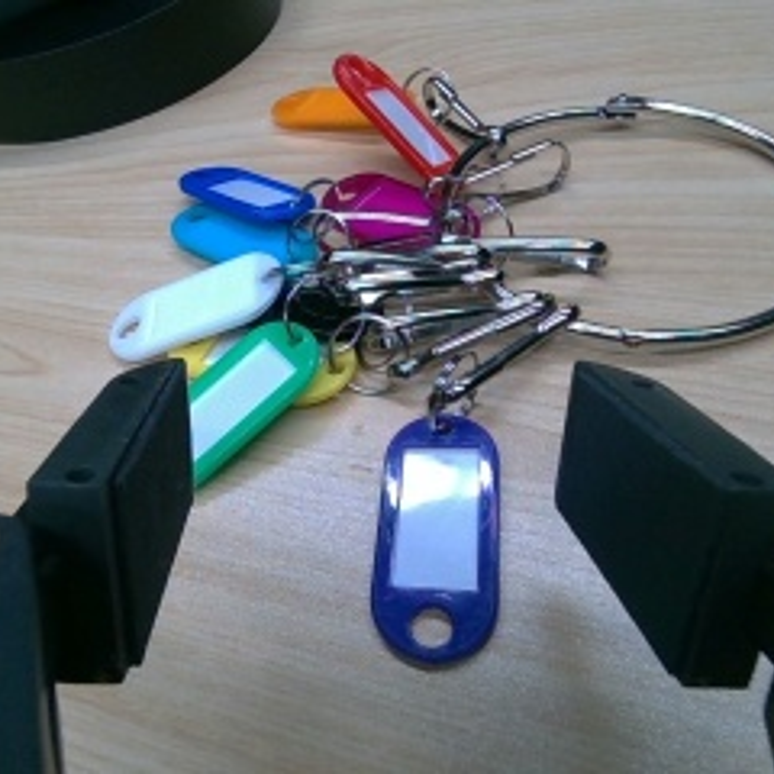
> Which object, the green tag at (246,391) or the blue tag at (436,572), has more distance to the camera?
the green tag
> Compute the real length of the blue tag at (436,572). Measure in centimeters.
4.6 centimeters
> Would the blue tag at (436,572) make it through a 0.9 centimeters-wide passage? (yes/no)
no
